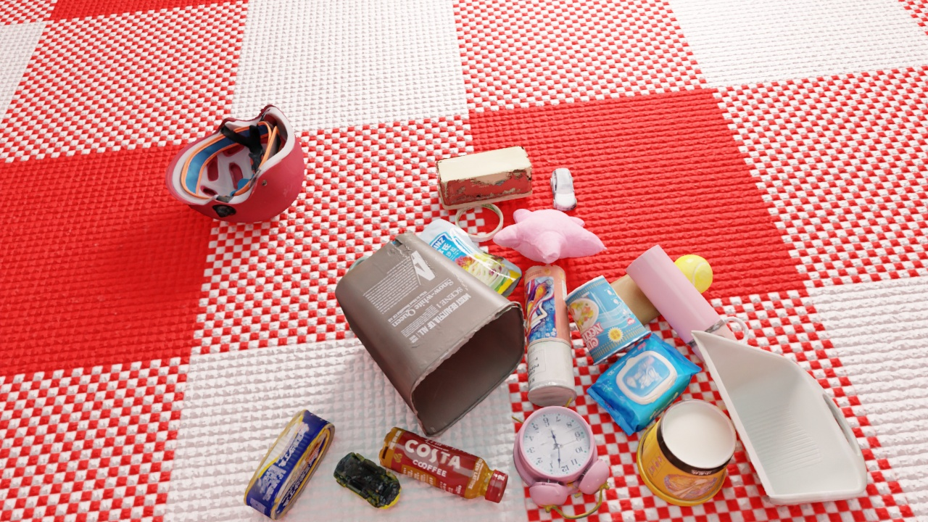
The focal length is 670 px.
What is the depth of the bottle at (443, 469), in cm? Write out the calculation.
Edge pixels: (383, 445), (504, 489)
Physical size parallel to the image plane ≈ 17.8 cm
Size in pixels = √((504 - 383)² + (489 - 445)²) = 129 px
Depth = focal length × physical size / size in pixels = 670 × 17.8 / 129 = 92.4 cm
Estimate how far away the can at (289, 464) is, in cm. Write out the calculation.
Edge pixels: (319, 417), (258, 511)
Physical size parallel to the image plane ≈ 15.5 cm
Size in pixels = √((319 - 258)² + (511 - 417)²) = 112 px
Depth = focal length × physical size / size in pixels = 670 × 15.5 / 112 = 92.7 cm
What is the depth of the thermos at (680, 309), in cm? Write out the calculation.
Edge pixels: (653, 246), (733, 340)
Physical size parallel to the image plane ≈ 18.8 cm
Size in pixels = √((733 - 653)² + (340 - 246)²) = 123 px
Depth = focal length × physical size / size in pixels = 670 × 18.8 / 123 = 102.4 cm
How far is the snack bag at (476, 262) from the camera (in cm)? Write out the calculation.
Edge pixels: (427, 224), (516, 285)
Physical size parallel to the image plane ≈ 17.8 cm
Size in pixels = √((516 - 427)² + (285 - 224)²) = 108 px
Depth = focal length × physical size / size in pixels = 670 × 17.8 / 108 = 110.4 cm
